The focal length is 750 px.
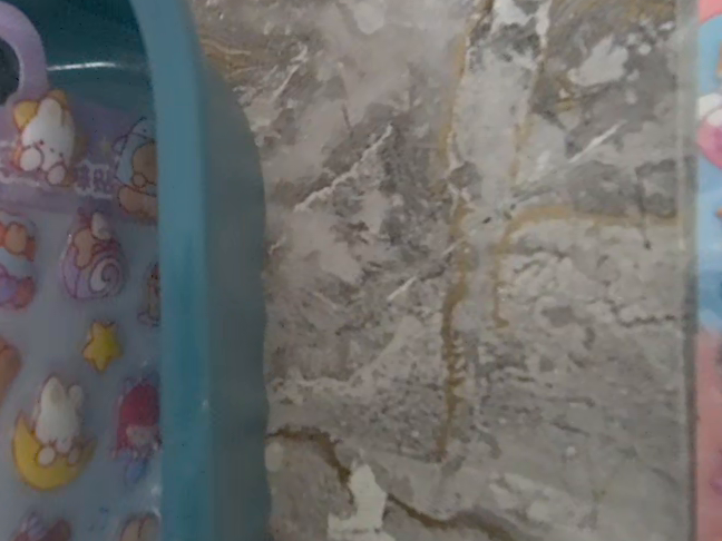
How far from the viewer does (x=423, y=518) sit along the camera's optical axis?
0.451ft

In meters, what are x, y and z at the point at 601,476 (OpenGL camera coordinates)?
(0.036, -0.030, -0.129)

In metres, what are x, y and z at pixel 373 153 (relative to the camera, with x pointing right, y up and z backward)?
(0.001, 0.021, -0.143)

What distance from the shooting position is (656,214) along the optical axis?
12.9cm

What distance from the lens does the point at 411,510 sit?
0.138 meters

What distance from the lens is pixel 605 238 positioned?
0.429 ft

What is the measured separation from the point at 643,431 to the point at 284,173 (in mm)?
74

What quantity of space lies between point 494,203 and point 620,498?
0.047 metres

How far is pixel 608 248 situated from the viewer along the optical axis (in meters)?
0.131

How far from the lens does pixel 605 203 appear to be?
131 mm

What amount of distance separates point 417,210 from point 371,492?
4.8 centimetres

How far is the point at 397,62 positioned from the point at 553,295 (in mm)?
48

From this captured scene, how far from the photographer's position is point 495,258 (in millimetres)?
136

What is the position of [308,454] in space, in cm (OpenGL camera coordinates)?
(-1.1, -3.2, -14.4)

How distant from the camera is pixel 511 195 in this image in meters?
0.135

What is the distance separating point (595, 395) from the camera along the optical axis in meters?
0.130
